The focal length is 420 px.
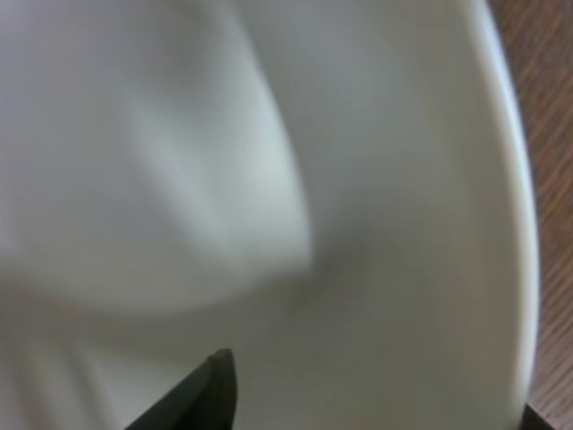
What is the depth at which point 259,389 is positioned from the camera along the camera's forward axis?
14.2 cm

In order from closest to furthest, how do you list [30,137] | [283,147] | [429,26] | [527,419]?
[527,419] → [429,26] → [283,147] → [30,137]

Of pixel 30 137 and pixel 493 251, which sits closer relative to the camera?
pixel 493 251

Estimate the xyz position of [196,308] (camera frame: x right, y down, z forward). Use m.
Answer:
(-0.029, 0.030, 0.139)

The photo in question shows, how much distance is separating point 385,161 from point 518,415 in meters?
0.060

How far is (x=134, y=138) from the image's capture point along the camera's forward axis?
0.121 metres

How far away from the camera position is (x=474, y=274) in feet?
0.332

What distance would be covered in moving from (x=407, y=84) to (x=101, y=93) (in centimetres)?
8.2

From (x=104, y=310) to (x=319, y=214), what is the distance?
90 millimetres

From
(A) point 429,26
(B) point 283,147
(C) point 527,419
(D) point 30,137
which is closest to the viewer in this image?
(C) point 527,419

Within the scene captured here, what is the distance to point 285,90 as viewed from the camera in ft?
0.333

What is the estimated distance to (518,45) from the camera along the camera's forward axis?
0.075 m

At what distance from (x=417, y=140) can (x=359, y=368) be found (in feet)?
0.234

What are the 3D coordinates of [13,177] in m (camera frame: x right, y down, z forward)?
(-0.086, -0.012, 0.142)

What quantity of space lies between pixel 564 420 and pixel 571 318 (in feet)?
0.111

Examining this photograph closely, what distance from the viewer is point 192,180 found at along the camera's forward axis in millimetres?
120

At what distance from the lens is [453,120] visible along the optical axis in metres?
0.090

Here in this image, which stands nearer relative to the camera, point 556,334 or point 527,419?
point 527,419

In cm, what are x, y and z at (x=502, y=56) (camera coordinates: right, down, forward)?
(4.3, -3.2, 7.9)

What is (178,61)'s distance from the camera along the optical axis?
0.108m

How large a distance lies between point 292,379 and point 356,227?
0.059 meters

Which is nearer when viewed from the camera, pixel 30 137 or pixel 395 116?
pixel 395 116

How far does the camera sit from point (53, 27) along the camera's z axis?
0.115 meters
